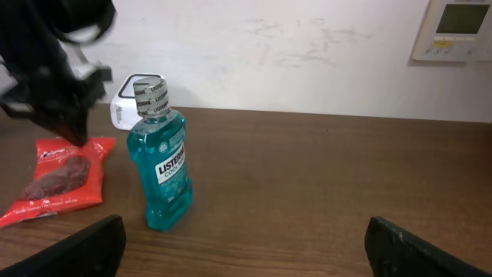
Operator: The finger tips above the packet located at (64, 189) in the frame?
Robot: No.
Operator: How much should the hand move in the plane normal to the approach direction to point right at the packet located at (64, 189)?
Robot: 23.1 cm to the left; 12.0 cm down.
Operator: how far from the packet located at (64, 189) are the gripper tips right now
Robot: Roughly 32.0 cm.
